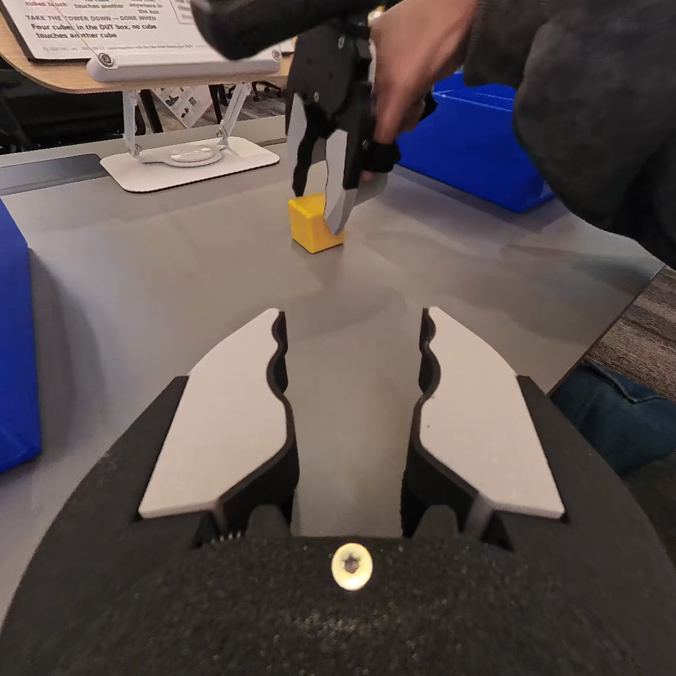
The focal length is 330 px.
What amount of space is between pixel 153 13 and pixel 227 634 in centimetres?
51.8

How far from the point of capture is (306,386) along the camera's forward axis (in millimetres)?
219

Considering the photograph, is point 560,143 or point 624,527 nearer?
point 624,527

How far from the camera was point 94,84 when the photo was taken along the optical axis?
34.3 centimetres

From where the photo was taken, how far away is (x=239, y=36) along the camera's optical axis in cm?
18.2

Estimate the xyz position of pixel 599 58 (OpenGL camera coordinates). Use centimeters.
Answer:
(16.5, 17.6, -19.7)

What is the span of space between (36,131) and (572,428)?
6.735 feet

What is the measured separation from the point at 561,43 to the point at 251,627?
0.319 m

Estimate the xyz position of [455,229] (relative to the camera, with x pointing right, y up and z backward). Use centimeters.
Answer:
(13.4, 12.4, -37.0)

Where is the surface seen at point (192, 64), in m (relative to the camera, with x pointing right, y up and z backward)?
(-0.156, 0.296, -0.366)

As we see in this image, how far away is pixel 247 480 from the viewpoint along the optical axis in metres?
0.066

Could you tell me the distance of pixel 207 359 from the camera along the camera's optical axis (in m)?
0.099

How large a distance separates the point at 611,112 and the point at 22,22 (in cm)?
48.5

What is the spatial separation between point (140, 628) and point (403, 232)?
1.213 feet

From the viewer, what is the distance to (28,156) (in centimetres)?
53.3

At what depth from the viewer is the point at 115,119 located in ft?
5.140

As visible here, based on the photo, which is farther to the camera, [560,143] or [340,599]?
[560,143]

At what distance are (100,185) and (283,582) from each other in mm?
558

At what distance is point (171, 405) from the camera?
0.084m

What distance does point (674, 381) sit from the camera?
1090mm

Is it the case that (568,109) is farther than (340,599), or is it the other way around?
(568,109)
